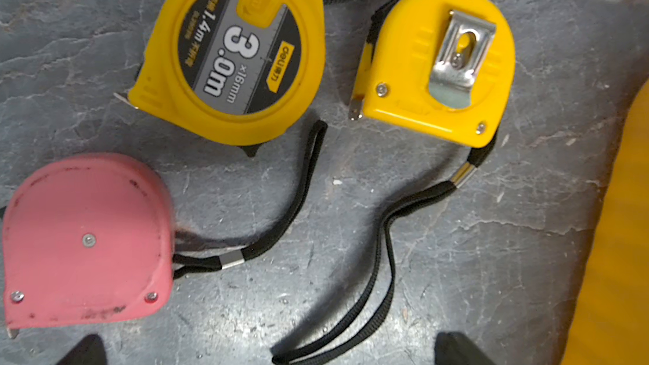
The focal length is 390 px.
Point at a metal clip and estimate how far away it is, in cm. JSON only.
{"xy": [436, 66], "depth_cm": 14.4}
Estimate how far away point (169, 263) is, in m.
0.146
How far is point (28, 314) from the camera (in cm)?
13.9
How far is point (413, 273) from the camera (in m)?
0.176
